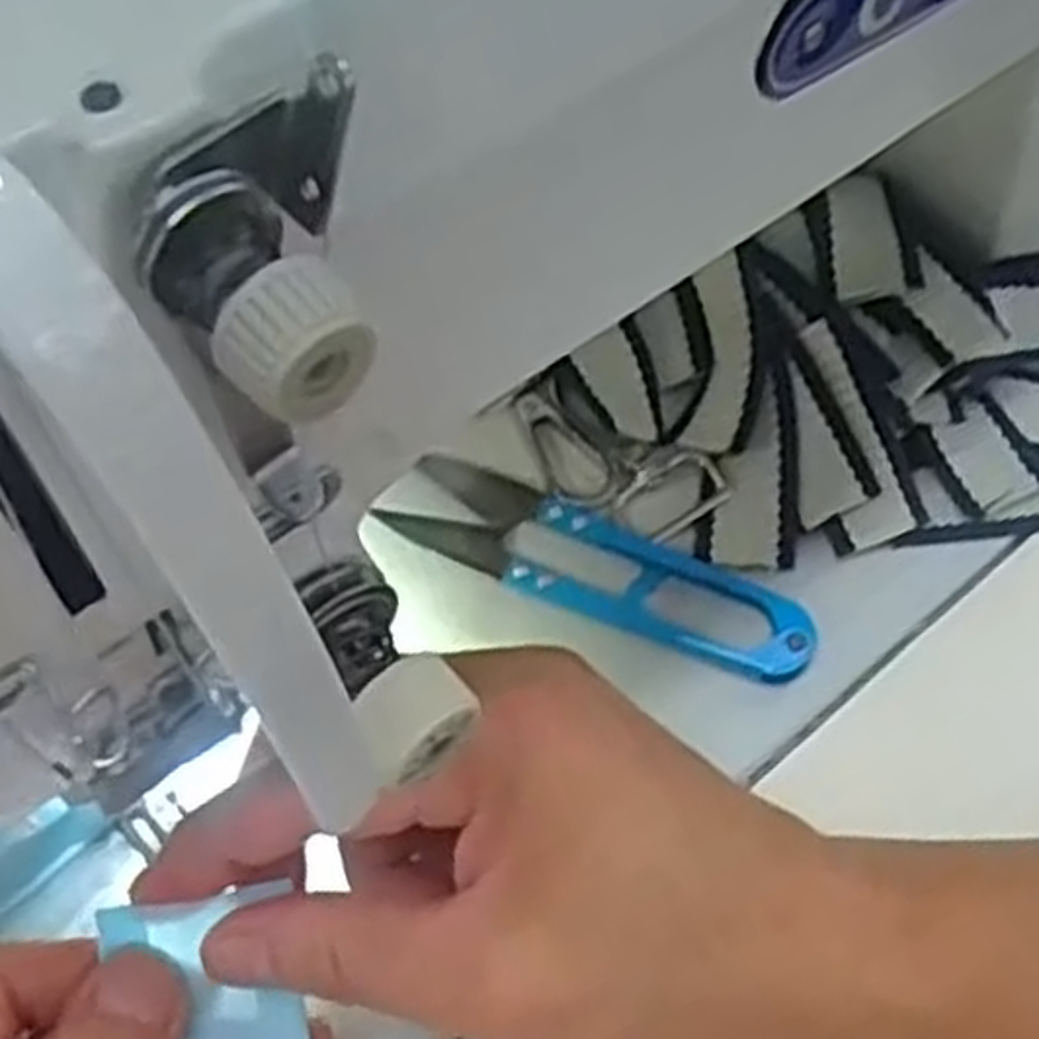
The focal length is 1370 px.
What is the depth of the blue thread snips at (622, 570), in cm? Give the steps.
Edge pixels: (377, 508), (802, 671)
True size ≈ 11.7 cm
Size in the image = sqrt((802 - 377)^2 + (671 - 508)^2) = 455 px
Distance from the camera = focal length * true size / size in the image = 1370 * 11.7 / 455 = 35.2 cm
